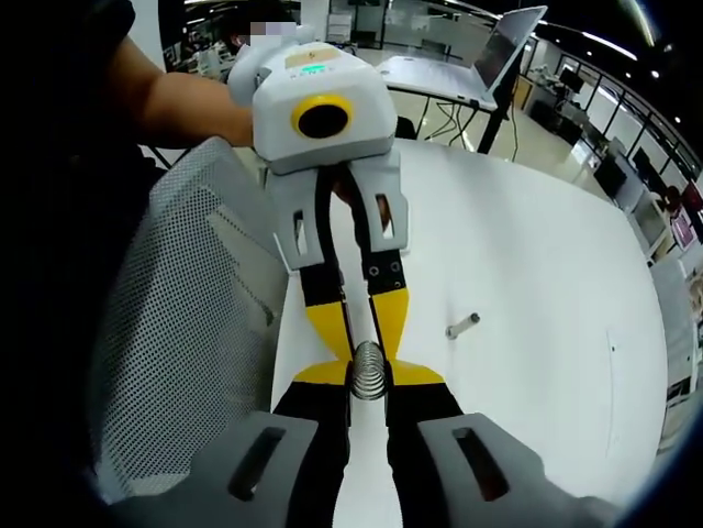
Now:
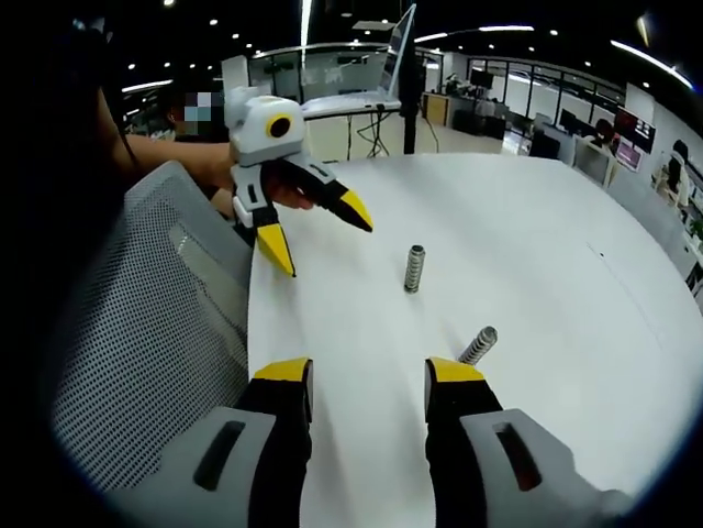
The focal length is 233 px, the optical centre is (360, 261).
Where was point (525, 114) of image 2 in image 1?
[603, 132]
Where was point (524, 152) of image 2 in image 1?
[590, 168]
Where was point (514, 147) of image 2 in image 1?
[581, 158]
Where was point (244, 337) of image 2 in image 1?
[272, 323]
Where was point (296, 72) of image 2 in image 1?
[381, 9]
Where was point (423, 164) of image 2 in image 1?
[493, 170]
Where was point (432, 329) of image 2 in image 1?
hidden
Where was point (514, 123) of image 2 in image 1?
[590, 136]
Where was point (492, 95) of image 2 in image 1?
[577, 99]
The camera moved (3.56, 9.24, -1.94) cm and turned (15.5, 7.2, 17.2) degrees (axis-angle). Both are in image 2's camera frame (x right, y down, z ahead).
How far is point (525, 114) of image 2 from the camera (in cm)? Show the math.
Match in image 1: (603, 132)
Lens distortion: too large to triangulate
Depth by eye: about 325.7 cm
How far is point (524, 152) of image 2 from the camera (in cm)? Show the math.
Match in image 1: (590, 168)
Lens distortion: too large to triangulate
Depth by eye: about 311.9 cm
